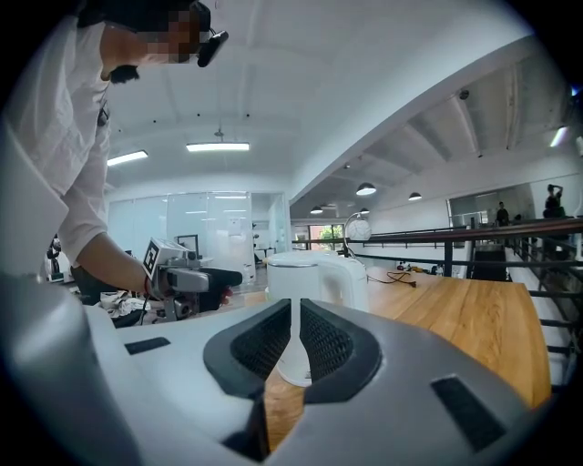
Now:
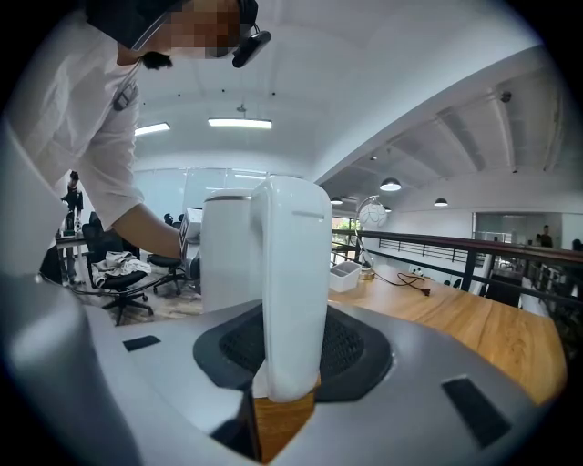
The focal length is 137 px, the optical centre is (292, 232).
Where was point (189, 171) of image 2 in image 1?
[170, 198]
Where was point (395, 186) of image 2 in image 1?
[371, 189]
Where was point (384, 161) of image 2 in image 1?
[357, 167]
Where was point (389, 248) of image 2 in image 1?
[373, 246]
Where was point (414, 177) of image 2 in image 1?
[386, 177]
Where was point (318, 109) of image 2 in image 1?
[291, 127]
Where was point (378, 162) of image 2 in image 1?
[351, 169]
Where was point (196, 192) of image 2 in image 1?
[178, 218]
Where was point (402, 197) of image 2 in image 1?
[377, 198]
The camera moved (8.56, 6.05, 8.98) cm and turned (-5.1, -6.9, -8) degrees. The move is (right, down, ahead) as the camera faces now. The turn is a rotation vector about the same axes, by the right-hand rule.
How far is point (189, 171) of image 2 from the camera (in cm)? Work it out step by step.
Same point in image 1: (170, 198)
Lens distortion: too large to triangulate
Depth ≈ 294.2 cm
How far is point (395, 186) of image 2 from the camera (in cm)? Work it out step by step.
Same point in image 1: (371, 189)
Lens distortion: too large to triangulate
Depth ≈ 271.7 cm
